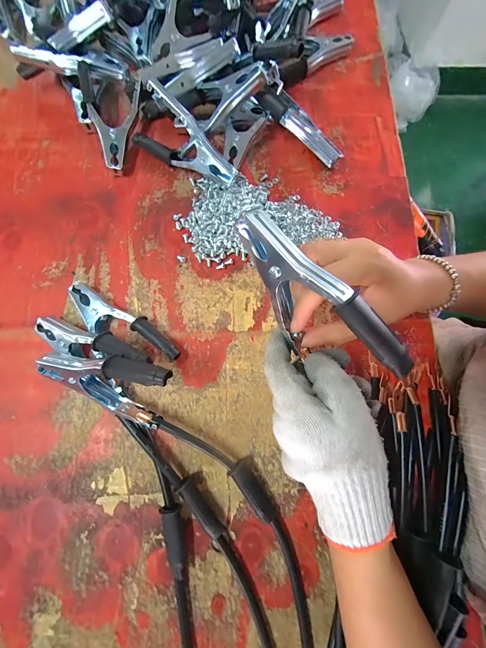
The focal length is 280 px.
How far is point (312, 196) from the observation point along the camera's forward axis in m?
0.374

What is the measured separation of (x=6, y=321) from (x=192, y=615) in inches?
14.58

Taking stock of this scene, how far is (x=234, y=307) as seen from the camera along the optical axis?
33.6 cm

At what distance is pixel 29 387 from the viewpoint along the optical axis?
0.312m

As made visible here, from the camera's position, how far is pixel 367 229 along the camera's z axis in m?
0.364

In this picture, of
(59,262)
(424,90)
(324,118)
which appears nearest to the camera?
(59,262)

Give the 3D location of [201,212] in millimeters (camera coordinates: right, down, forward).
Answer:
(-53, -142, 353)

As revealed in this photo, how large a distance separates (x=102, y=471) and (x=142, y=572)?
10.4 centimetres

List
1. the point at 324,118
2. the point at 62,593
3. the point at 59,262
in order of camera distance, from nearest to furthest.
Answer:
the point at 62,593, the point at 59,262, the point at 324,118

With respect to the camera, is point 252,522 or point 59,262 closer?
point 252,522

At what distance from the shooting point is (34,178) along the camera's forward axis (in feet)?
1.243

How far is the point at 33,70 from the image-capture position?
37.8cm

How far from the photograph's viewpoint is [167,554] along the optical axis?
27.1 cm

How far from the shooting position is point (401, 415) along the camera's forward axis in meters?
0.254

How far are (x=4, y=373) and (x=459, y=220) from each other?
5.598 feet

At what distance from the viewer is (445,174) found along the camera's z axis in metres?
1.374

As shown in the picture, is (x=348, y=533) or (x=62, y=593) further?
(x=62, y=593)

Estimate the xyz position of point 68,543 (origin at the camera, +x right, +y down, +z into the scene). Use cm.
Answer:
(-17.5, 22.0, 27.9)

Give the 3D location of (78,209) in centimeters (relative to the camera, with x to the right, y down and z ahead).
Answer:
(-21.7, -15.1, 36.6)

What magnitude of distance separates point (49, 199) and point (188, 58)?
0.258 meters

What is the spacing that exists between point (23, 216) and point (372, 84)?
0.538 m

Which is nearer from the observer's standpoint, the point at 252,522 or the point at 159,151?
the point at 252,522

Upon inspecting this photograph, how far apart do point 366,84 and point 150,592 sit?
0.704m
